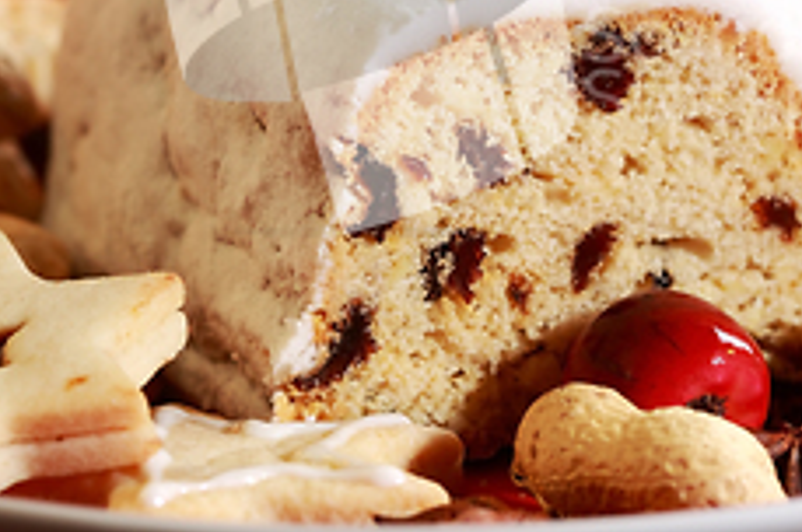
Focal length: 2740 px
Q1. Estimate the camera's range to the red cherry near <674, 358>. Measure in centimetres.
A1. 34.4

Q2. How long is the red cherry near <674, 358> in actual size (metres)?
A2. 0.024

